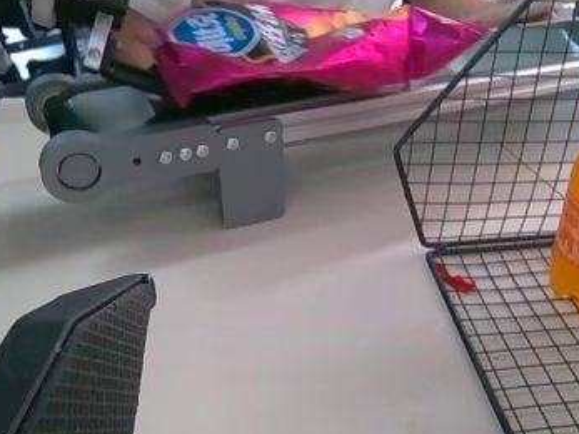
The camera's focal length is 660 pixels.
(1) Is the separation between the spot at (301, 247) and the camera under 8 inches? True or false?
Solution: false
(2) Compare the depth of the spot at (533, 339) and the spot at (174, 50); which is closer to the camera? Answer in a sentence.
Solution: That's the spot at (533, 339).
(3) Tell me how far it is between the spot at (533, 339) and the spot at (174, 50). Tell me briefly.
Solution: Around 10.0 inches.
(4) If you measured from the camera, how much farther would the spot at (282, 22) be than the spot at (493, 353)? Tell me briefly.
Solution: Roughly 3.4 inches.
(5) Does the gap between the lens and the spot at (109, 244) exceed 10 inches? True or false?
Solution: true
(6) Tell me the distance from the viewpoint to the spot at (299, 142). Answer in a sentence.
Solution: It's 16.6 inches away.
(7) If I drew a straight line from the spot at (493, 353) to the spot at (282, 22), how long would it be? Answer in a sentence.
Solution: It's about 9.1 inches.
